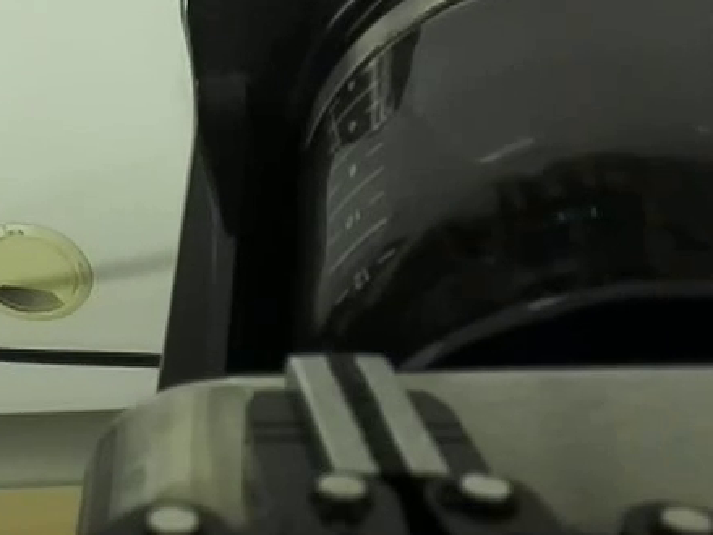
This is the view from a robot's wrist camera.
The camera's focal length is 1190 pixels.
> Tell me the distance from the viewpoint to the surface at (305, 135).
14.2 in
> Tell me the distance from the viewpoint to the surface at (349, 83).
13.2 in
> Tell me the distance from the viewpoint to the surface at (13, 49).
22.6 in
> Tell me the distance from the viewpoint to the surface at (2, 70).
22.9 in
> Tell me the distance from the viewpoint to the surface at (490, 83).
11.8 in
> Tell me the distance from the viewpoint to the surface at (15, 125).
23.7 in
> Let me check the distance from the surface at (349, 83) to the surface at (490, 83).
1.9 in
